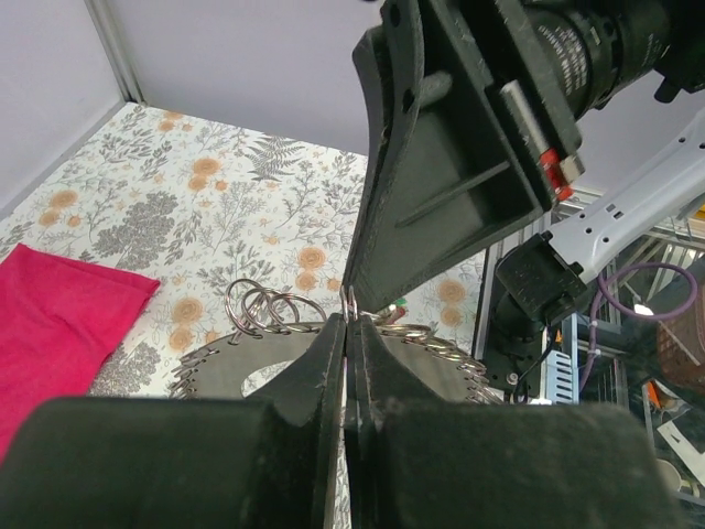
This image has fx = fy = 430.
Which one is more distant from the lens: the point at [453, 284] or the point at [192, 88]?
point at [192, 88]

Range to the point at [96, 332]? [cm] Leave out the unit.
51.4

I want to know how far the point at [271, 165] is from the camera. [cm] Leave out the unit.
72.9

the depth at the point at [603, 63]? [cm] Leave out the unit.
17.9

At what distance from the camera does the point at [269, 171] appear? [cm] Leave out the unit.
72.1

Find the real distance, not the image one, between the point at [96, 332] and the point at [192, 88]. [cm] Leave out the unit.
52.0

